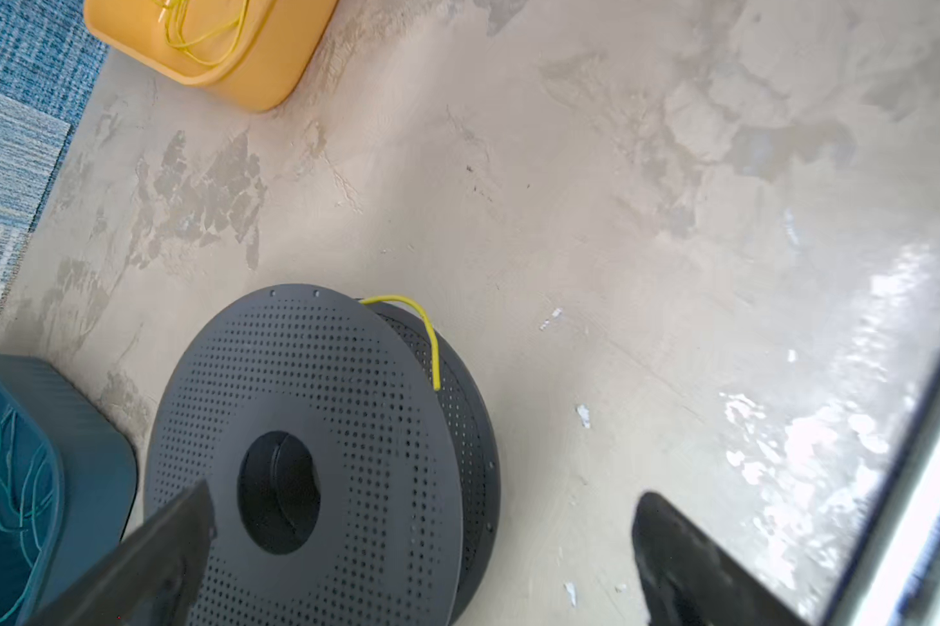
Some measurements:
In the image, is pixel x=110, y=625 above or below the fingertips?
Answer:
Below
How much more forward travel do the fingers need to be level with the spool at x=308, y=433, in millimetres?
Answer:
Roughly 99 millimetres
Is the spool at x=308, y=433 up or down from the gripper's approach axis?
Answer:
Down
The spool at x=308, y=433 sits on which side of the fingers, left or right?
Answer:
Left
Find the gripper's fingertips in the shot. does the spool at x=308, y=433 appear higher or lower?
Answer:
Higher
